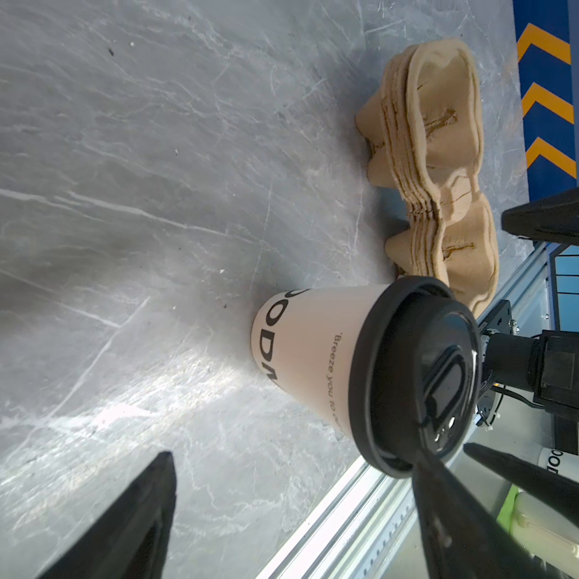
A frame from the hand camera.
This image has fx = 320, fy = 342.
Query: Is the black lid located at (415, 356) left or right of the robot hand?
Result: Right.
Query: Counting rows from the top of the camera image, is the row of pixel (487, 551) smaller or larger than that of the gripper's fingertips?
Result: Larger.
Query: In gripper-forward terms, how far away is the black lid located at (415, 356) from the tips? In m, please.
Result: 0.04 m.
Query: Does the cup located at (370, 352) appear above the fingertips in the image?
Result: Yes.
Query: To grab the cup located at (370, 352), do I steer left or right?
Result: Right.
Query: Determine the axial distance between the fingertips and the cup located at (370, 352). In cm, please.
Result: 4 cm.
